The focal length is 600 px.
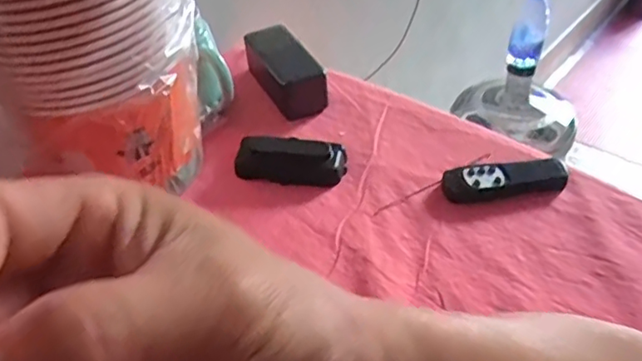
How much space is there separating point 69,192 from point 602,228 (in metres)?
0.491

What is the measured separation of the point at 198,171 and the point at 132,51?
0.540 feet

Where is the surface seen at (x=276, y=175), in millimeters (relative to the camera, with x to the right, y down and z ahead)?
(-43, -5, 583)

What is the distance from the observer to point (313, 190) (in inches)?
22.55

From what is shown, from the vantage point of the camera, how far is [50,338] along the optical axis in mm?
123

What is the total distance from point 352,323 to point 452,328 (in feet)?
0.209

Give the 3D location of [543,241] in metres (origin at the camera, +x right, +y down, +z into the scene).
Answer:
(0.193, 0.053, 0.521)

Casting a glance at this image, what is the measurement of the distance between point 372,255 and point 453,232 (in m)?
0.079

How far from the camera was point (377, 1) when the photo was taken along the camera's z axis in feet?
2.941

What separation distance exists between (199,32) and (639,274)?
1.556 ft

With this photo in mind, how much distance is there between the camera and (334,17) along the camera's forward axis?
0.968m

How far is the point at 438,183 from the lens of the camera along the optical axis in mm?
570

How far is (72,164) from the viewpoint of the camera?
513 mm

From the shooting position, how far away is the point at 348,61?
99.4 cm

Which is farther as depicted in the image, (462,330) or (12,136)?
(12,136)

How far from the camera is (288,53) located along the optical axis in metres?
0.669

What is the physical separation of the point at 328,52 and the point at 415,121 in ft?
1.315

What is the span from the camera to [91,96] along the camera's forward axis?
18.36 inches

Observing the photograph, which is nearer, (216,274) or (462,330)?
(216,274)

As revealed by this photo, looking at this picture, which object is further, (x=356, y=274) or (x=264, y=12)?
(x=264, y=12)

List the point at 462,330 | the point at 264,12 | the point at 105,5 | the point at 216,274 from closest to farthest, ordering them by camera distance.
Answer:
the point at 216,274 < the point at 462,330 < the point at 105,5 < the point at 264,12

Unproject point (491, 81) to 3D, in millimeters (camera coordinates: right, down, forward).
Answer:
(378, -220, 1330)

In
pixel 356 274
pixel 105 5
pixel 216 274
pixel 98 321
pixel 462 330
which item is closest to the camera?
pixel 98 321
